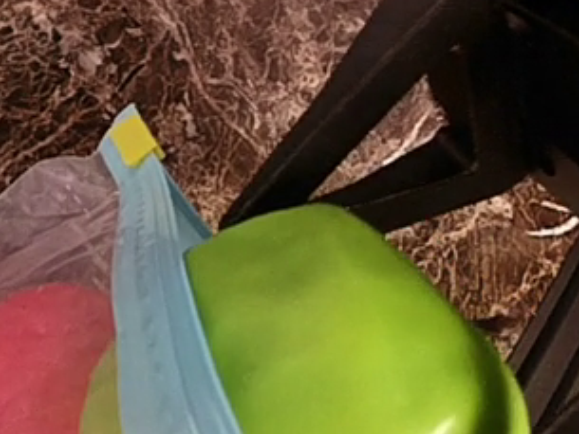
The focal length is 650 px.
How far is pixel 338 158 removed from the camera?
5.04 inches

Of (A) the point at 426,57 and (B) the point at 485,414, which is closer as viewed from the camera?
(B) the point at 485,414

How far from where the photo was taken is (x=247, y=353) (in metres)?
0.082

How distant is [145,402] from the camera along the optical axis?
0.272ft

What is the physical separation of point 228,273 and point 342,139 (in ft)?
0.144

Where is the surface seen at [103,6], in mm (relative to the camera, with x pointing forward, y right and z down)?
(270, -82, -93)

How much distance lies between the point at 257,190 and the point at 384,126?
0.665 ft

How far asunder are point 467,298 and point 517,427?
0.779ft

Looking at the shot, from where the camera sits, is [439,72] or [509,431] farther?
[439,72]

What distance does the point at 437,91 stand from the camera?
0.144m

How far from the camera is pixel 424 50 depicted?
0.122m

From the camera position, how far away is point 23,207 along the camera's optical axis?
9.29 inches

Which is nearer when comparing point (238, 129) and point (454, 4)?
point (454, 4)

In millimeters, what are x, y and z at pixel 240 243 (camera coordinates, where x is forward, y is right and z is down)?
(98, -7, 4)

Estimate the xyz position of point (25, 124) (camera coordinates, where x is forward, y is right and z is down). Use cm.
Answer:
(24.8, -10.6, -3.9)

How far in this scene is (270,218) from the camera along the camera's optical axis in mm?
103

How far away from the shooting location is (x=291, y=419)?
0.252 ft

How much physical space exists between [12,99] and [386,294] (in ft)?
0.699

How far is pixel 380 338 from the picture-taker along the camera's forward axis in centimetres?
8.0

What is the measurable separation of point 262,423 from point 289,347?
0.010m

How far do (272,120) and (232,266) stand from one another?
20.4cm

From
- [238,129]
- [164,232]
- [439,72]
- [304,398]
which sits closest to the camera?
[304,398]

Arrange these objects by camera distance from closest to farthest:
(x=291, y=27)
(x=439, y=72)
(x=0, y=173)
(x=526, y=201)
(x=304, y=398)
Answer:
(x=304, y=398) < (x=439, y=72) < (x=0, y=173) < (x=291, y=27) < (x=526, y=201)
